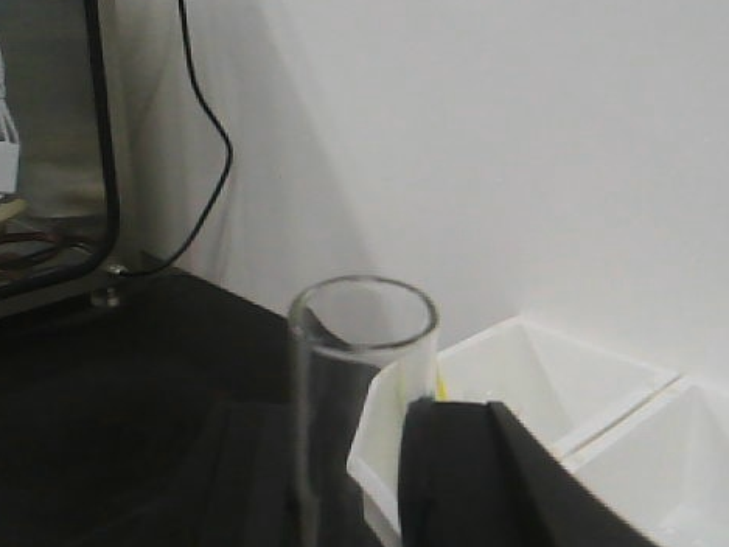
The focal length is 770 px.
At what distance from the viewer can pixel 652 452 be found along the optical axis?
58.6 cm

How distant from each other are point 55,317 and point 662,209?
2.396 ft

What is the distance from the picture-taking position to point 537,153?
2.249ft

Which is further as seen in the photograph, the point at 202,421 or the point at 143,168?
the point at 143,168

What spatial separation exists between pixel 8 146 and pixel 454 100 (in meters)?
0.52

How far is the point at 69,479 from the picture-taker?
0.69 m

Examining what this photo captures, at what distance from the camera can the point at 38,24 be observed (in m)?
0.87

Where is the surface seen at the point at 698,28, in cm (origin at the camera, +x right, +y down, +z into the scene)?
(24.5, -18.0, 56.6)

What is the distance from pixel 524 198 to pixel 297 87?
33.2 centimetres

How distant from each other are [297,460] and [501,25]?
0.65 meters

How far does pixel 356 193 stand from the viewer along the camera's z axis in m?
0.87

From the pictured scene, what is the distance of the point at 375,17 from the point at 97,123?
378 millimetres

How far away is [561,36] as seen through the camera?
2.117ft

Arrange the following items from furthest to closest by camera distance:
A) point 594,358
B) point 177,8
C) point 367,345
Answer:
1. point 177,8
2. point 594,358
3. point 367,345

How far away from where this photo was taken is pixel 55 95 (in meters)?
0.91

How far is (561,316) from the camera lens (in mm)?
706

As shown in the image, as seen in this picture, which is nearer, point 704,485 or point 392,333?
point 392,333

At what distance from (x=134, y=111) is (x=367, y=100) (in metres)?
0.48

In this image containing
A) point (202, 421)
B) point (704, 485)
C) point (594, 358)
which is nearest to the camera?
point (704, 485)

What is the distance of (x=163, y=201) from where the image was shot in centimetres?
114.5

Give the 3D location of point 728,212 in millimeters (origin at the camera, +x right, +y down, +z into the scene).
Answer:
(271, -46, 579)

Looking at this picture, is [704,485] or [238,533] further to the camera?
[704,485]

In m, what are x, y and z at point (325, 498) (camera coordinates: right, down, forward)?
(-0.005, 0.029, 0.099)
